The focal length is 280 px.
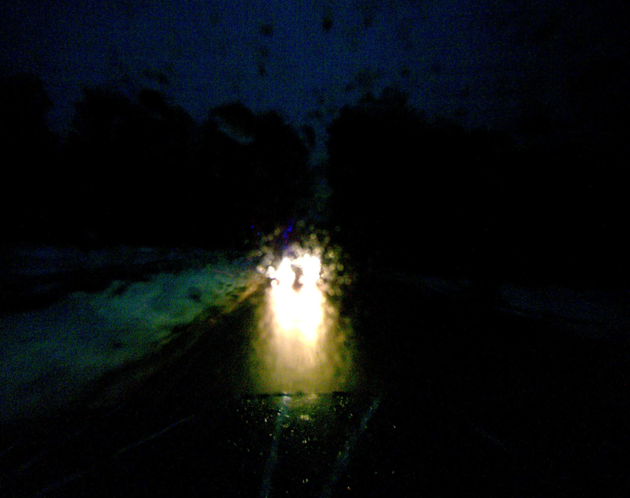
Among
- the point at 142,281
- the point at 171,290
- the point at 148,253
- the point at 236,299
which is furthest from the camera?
the point at 148,253

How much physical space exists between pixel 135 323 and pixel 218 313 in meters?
2.43

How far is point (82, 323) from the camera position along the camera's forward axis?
3.84 metres

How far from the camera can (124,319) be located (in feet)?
14.8

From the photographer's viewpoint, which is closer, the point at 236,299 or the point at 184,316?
the point at 184,316

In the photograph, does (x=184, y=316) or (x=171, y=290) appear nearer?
(x=184, y=316)

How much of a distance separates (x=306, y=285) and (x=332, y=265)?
1737 cm

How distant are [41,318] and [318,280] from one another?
12.9 meters

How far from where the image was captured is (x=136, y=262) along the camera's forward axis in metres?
9.98

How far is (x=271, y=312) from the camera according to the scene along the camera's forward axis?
24.7ft

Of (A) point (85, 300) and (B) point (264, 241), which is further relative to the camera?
(B) point (264, 241)

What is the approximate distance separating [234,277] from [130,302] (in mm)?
6922

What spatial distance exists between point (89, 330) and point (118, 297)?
1.62 metres

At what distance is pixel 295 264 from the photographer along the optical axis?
51.3ft

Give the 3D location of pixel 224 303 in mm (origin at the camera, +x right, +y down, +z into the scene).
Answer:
(-2683, 1608, 7778)

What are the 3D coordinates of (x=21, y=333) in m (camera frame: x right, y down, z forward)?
(-3.78, 1.09, 3.15)

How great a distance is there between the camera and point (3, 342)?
287cm

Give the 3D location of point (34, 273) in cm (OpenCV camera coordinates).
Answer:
(-662, 59, 583)

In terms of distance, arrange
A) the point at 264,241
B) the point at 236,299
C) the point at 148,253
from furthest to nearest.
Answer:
the point at 264,241 > the point at 148,253 > the point at 236,299

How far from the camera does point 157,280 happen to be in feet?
23.7

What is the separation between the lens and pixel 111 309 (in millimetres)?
4638

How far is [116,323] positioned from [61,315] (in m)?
0.75

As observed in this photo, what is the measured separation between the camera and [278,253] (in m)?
36.4
